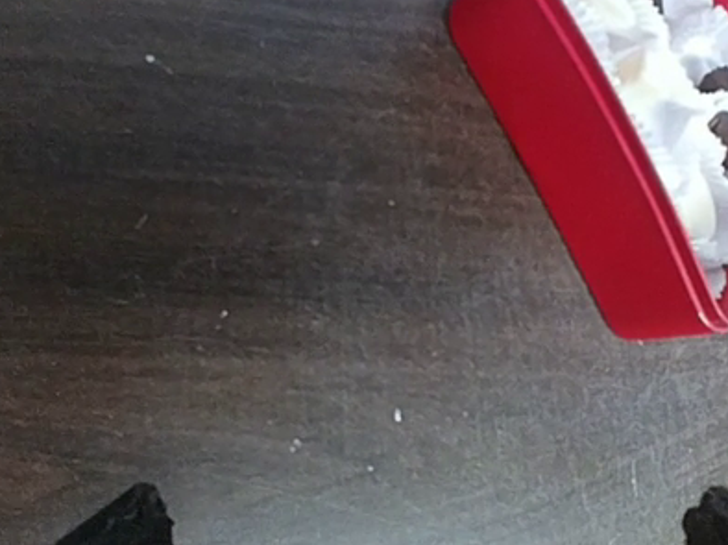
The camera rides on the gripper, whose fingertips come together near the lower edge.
Q: Would you need to slide right to line up with the chocolate at <727, 126>? Answer in JSON.
A: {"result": true}
Q: From the tips of the fingers, how far forward along the approach axis is the chocolate at <727, 126>, in cm? Answer in JSON.
A: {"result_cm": 25.0}
